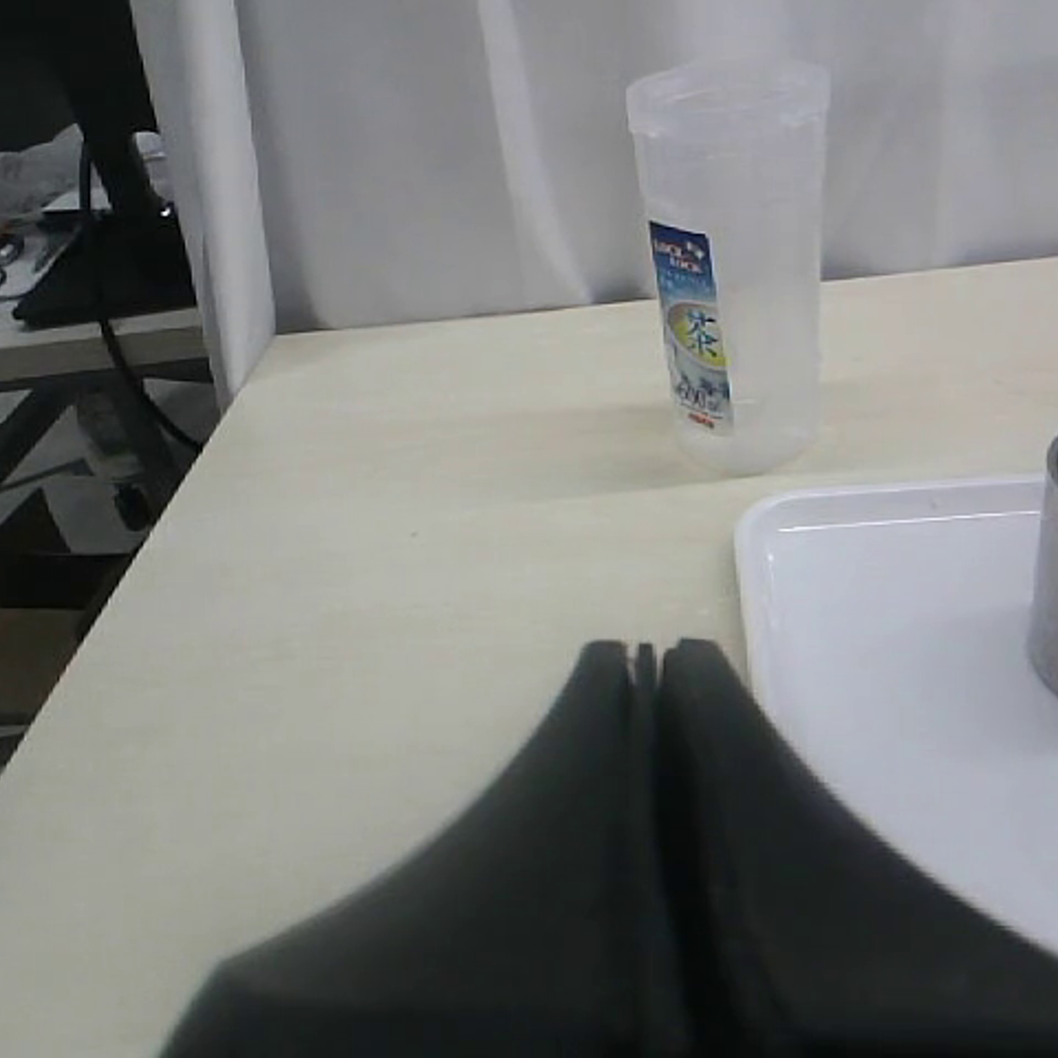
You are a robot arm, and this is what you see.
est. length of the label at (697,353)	9.3 centimetres
